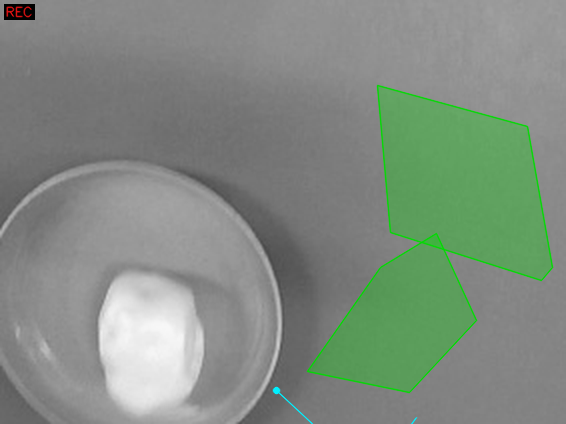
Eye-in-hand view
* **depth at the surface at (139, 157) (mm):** 503
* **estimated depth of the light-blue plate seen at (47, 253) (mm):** 513
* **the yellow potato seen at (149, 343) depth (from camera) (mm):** 466
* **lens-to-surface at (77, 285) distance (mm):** 519
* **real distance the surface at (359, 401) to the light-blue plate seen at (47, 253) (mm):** 231
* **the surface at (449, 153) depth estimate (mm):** 476
